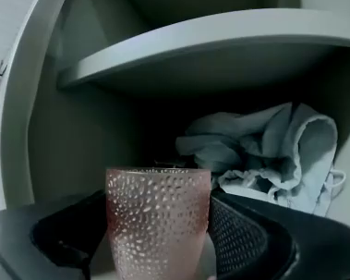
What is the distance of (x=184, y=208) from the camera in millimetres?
80

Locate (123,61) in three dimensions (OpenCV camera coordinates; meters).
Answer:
(-0.036, -0.056, 0.085)

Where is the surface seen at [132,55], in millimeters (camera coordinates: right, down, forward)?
(-28, -58, 82)

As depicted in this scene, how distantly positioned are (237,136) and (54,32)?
27.8 cm

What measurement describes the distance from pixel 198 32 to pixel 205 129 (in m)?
0.18

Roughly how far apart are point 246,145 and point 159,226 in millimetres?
189

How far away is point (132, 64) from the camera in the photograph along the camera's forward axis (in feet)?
0.28

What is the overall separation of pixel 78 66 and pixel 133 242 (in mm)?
149

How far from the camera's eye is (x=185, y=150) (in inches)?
9.70

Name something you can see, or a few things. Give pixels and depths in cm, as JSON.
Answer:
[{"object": "cup", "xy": [157, 212], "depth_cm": 7.5}]

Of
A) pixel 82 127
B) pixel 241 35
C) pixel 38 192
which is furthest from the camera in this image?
pixel 82 127

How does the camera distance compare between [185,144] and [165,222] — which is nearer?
[165,222]

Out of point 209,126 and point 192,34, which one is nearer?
point 192,34

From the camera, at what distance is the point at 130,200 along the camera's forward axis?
2.93 inches

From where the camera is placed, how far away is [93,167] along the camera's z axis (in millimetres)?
162

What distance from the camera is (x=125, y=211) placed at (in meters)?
0.08

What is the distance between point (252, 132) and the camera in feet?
0.68

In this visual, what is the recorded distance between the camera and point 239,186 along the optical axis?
168 mm
